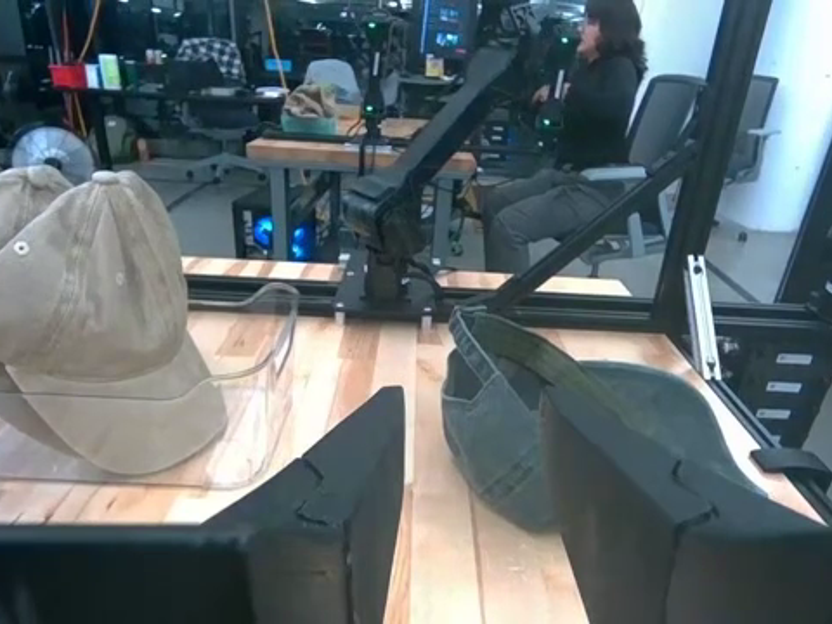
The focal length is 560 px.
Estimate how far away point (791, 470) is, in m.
0.475
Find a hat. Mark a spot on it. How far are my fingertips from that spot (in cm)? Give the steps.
Where the fingertips would meet: at (476, 415), depth ≈ 11.0 cm
Hat: at (68, 309), depth ≈ 36.6 cm
Ahead = object depth − fingertip depth = 36.6 − 11.0 = 25.6 cm
Right of the fingertips ≈ -24.4 cm
Down from the fingertips ≈ -2.4 cm
Distance = √(ahead² + right² + down²) = √(25.6² + (-24.4)² + (-2.4)²) = 35.4 cm
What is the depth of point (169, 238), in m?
0.445
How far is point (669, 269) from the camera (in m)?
0.691
